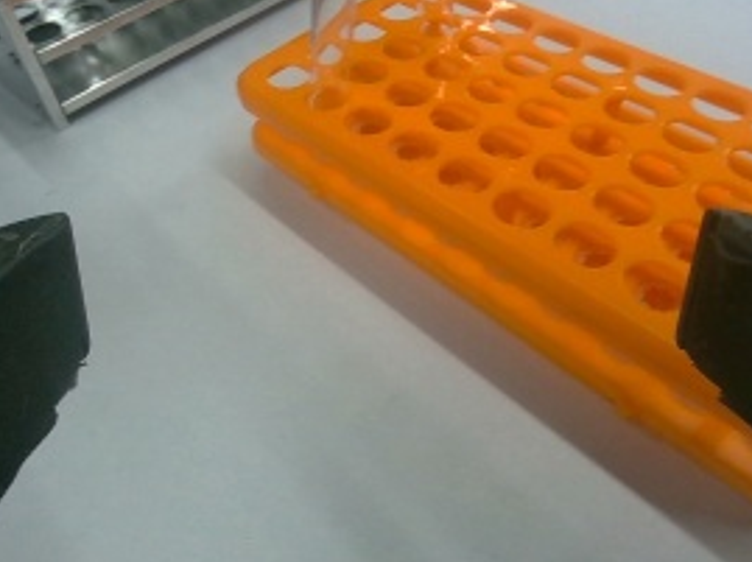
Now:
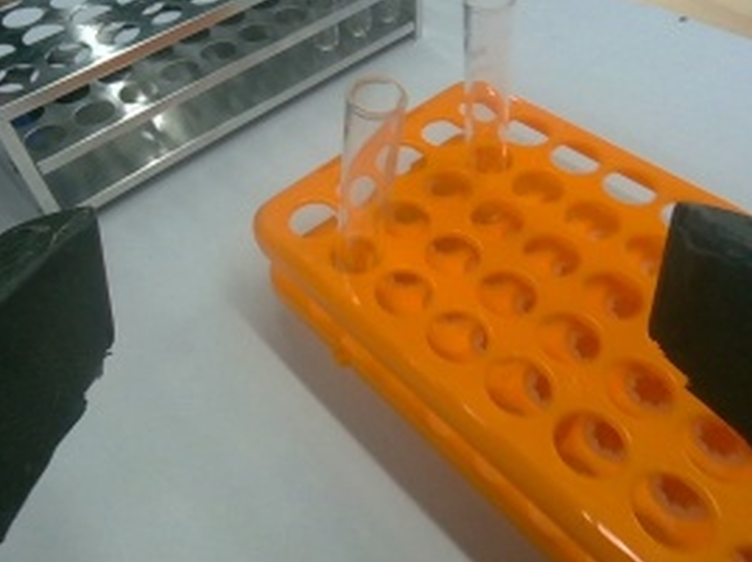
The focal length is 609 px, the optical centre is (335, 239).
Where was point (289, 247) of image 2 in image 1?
[270, 98]
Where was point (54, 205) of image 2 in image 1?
[52, 96]
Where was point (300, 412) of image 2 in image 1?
[285, 245]
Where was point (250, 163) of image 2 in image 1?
[228, 65]
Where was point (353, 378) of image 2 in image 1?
[331, 219]
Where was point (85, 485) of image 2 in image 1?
[99, 309]
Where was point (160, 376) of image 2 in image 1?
[160, 227]
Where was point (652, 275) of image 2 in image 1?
[577, 98]
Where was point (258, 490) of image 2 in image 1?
[252, 303]
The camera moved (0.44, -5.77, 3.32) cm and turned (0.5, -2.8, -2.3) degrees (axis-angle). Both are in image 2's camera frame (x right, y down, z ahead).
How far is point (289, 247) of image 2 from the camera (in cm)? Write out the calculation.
Match in image 1: (270, 98)
Lens distortion: small
Without the rotation = (270, 98) rotated by (-0.5, 2.8, 2.3) degrees = (306, 102)
Shift in y = 102 - 247 = -145 px
Pixels from centre = 102 - 239 = -137 px
Depth = (focal length · move down - pixels from centre · move ahead) / shift = (609 · (-5.77) - (-137) · 3.32) / (-145) = (-3513.93 - (-454.84)) / (-145) = -3059.09 / (-145) = 21.1 cm
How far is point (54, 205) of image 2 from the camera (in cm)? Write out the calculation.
Match in image 1: (52, 96)
Lens distortion: small
Without the rotation = (52, 96) rotated by (-0.5, 2.8, 2.3) degrees = (94, 94)
Shift in y = 94 - 205 = -111 px
Pixels from centre = 94 - 239 = -145 px
Depth = (focal length · move down - pixels from centre · move ahead) / shift = (609 · (-5.77) - (-145) · 3.32) / (-111) = (-3513.93 - (-481.4)) / (-111) = -3032.53 / (-111) = 27.3 cm
